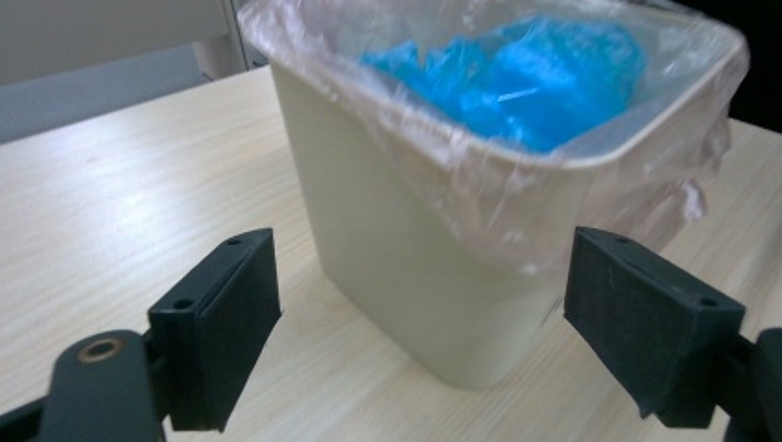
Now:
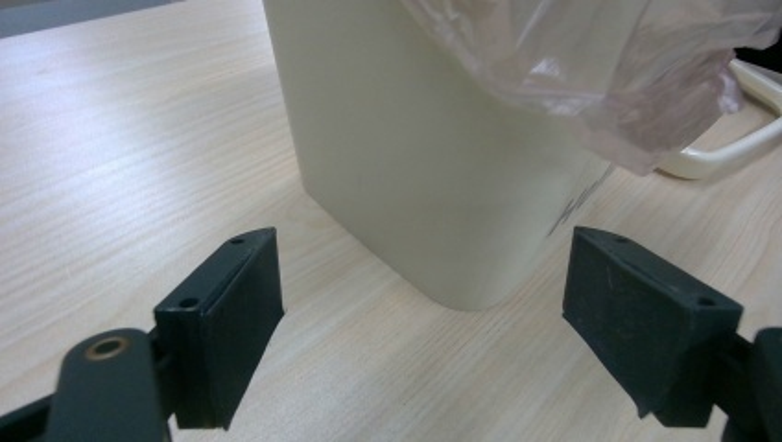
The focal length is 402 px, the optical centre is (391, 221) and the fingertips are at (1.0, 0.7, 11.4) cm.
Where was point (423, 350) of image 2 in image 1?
[431, 431]
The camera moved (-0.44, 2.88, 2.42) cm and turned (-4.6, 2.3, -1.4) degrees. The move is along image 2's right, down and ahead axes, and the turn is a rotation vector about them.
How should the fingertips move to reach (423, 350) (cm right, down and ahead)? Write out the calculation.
Match in image 1: (431, 431)
Lens distortion: small
Corrected for the turn = (431, 431) rotated by (4.6, -2.3, 1.4) degrees = (409, 392)
Shift in y = 392 − 350 = 42 px
Pixels from centre = 392 − 221 = 171 px
Depth = (focal length × move down − pixels from centre × move ahead) ÷ shift = (402 × 2.88 − 171 × 2.42) ÷ 42 = (1157.76 − 413.82) ÷ 42 = 743.94 ÷ 42 = 17.7 cm
Right of the camera = (x − centre x) × depth ÷ focal length = (423 − 391) × 17.7 ÷ 402 = 1.4 cm
Down from the camera = (y − centre y) × depth ÷ focal length = (350 − 221) × 17.7 ÷ 402 = 5.7 cm
From the fingertips = (right, down, depth) − fingertips = (1.4, 5.7, 17.7) − (1.0, 0.7, 11.4) = (0.4, 5.0, 6.3) cm
Between the fingers? no
